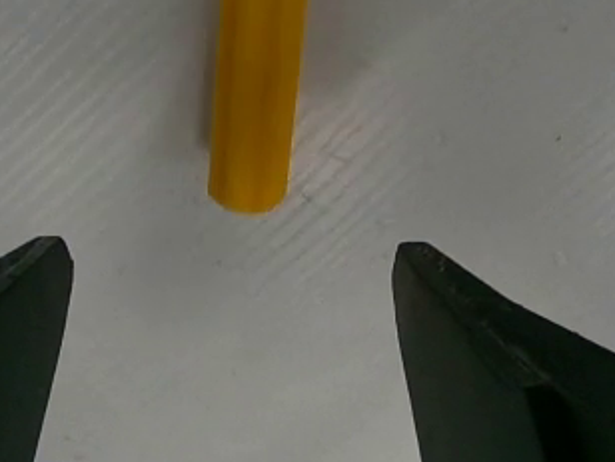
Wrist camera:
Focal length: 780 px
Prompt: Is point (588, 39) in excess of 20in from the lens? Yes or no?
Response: no

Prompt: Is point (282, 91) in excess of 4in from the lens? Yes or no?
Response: yes

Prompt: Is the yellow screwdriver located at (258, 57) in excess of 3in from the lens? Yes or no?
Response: yes

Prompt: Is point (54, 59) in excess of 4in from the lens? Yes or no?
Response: yes

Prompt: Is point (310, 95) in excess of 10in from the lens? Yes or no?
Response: no

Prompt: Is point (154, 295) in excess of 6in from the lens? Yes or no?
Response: yes

